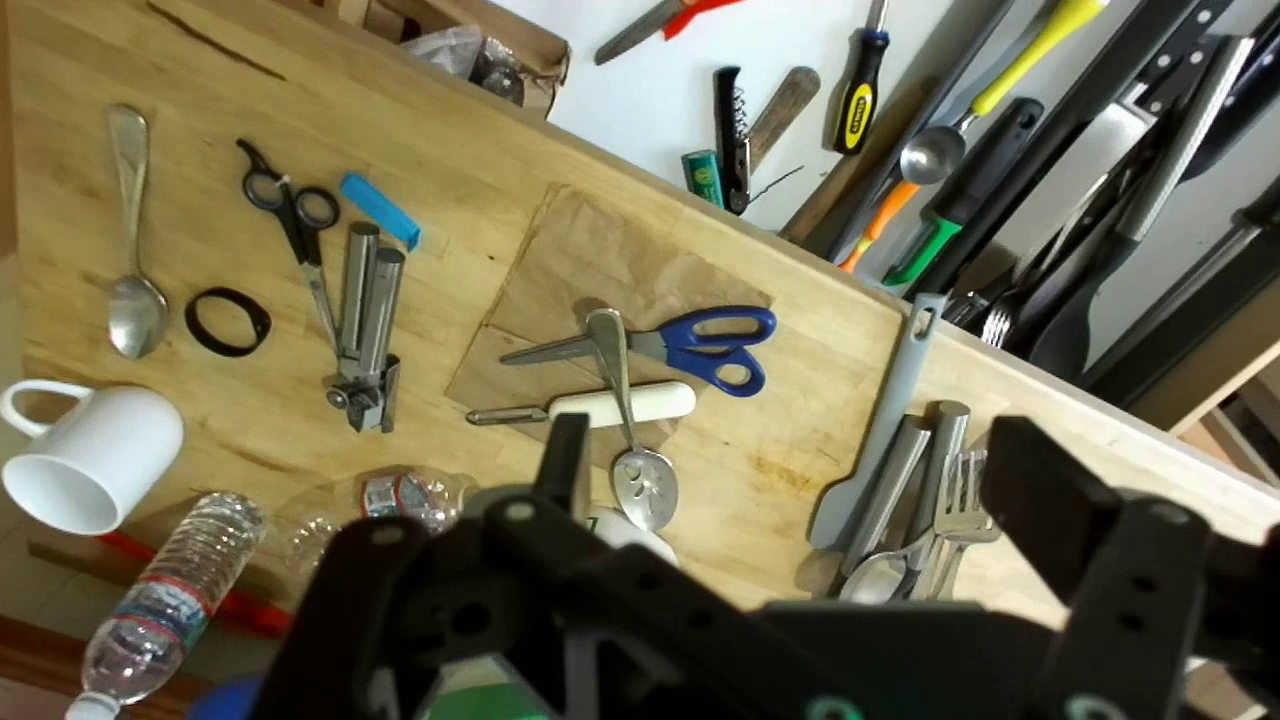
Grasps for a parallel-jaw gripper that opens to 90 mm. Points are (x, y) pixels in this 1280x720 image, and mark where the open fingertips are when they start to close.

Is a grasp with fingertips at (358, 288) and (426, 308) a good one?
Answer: No

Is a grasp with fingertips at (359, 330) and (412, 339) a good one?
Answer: Yes

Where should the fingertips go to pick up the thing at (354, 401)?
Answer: [[359, 333], [410, 348]]

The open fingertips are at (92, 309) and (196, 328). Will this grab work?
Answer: Yes

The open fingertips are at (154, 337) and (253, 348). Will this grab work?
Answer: No

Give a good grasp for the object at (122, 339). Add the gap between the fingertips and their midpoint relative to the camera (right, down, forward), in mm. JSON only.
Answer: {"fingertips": [[104, 307], [183, 325]], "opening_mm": 59, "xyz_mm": [-373, -34, 546]}

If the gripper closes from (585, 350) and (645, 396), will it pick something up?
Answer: No

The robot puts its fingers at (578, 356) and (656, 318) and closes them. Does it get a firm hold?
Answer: Yes

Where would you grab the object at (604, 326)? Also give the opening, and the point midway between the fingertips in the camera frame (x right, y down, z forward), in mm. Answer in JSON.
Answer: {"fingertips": [[585, 391], [648, 356]], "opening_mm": 58, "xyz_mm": [-21, 9, 538]}

